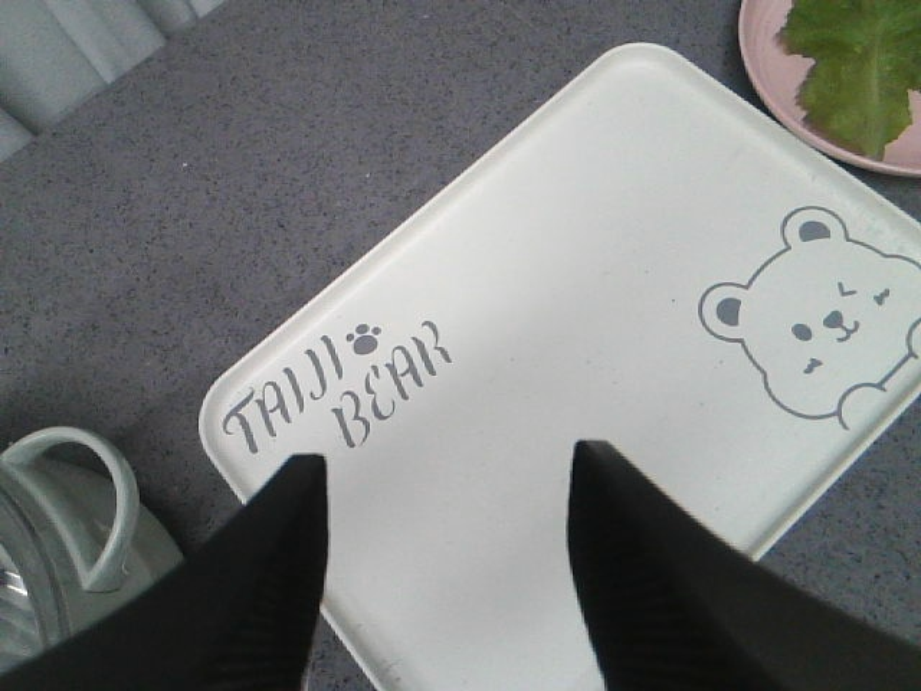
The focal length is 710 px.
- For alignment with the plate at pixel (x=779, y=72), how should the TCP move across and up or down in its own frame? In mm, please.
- Right: 211 mm and up: 49 mm
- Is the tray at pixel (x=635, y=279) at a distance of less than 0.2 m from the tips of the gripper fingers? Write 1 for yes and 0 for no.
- 0
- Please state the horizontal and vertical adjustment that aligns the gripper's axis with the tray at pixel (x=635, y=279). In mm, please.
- Right: 115 mm and down: 61 mm
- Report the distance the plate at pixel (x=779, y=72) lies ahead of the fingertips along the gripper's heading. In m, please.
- 0.358 m
